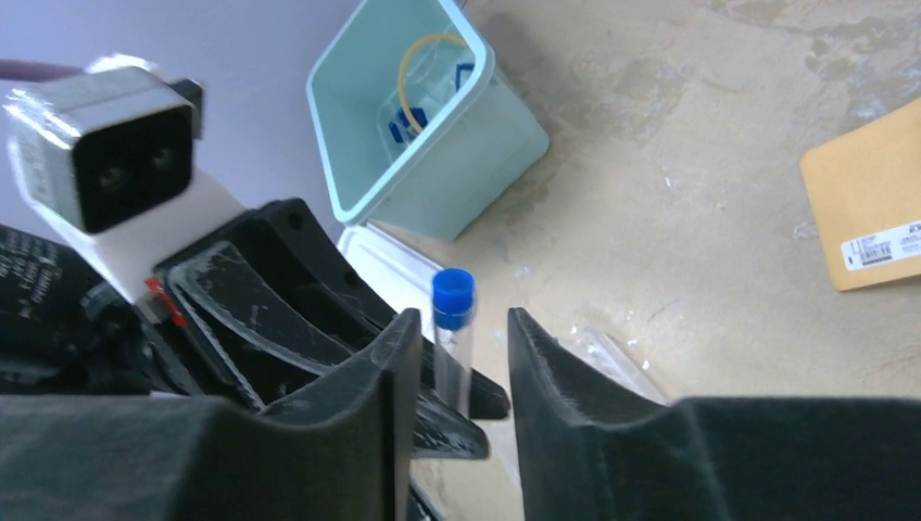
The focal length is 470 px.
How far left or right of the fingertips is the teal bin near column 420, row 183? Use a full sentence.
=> Laterally, the teal bin near column 420, row 183 lies away from the gripper tips by 4.4 cm left.
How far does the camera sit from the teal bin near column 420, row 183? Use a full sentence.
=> The range from the camera to the teal bin near column 420, row 183 is 44.8 cm.
